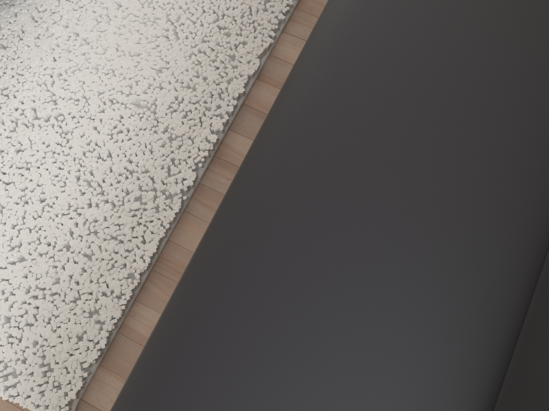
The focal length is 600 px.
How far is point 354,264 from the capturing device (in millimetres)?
1088

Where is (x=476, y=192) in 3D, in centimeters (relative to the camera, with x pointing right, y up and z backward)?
(37, 3, -110)

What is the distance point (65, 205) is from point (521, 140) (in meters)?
1.13

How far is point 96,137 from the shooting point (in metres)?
1.65

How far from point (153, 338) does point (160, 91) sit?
0.80 m

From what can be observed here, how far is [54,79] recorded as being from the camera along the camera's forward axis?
1.70 metres

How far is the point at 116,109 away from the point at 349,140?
2.62 ft

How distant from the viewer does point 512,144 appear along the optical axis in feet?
3.68

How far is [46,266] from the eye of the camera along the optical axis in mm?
1573

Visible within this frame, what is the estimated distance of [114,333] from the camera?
1552mm

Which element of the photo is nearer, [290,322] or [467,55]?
[290,322]

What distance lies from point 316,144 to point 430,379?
1.47 feet

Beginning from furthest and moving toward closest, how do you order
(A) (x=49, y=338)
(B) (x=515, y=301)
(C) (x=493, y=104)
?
(A) (x=49, y=338) > (C) (x=493, y=104) > (B) (x=515, y=301)

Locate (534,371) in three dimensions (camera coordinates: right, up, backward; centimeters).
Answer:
(40, -25, -96)

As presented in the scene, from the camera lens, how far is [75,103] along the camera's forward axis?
5.50 ft

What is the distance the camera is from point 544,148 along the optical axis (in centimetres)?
112

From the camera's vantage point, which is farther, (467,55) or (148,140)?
(148,140)

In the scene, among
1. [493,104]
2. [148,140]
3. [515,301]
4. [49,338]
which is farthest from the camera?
[148,140]

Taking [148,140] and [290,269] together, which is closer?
[290,269]

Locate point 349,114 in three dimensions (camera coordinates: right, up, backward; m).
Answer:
(0.14, 0.18, -1.15)

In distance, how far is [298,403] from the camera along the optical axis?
104 centimetres

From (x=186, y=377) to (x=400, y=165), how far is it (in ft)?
1.74

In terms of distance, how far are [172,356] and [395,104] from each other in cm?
61
